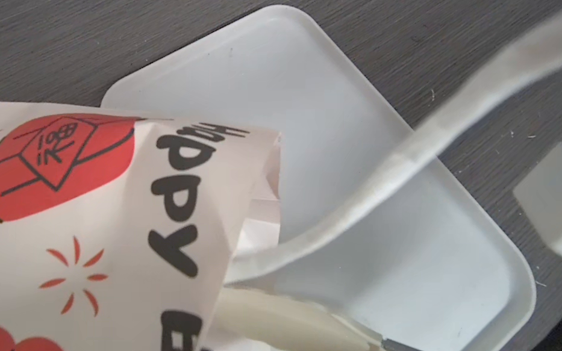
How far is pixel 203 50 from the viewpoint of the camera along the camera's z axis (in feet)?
1.164

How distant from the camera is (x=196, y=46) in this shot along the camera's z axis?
347 mm

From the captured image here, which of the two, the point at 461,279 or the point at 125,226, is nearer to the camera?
the point at 125,226

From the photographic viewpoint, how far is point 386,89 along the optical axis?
39.9cm

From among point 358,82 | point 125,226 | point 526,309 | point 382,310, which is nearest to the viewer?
point 125,226

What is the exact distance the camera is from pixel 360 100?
1.253 feet

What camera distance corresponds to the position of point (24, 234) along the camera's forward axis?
12.1cm

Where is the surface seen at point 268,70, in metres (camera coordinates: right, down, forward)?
(-0.013, -0.090, 0.369)

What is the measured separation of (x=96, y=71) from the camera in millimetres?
326

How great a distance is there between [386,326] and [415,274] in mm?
44

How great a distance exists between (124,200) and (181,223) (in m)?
0.022

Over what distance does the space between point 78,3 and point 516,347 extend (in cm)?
44.1

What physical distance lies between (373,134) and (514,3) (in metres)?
0.243

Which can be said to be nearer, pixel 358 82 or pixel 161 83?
pixel 161 83

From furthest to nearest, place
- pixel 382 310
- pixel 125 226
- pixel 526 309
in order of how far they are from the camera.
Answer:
pixel 526 309
pixel 382 310
pixel 125 226

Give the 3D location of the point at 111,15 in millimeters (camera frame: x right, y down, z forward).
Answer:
(-160, -143, 351)

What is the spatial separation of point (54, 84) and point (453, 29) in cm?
39.3

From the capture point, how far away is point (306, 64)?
0.382 metres

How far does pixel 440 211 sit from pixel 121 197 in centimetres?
29.5

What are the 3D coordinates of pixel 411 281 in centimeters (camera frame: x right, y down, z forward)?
(9.0, 7.1, 33.4)

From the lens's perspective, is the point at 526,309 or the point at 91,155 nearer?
the point at 91,155

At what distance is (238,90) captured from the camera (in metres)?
0.353

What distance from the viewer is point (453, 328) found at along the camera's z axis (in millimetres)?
330
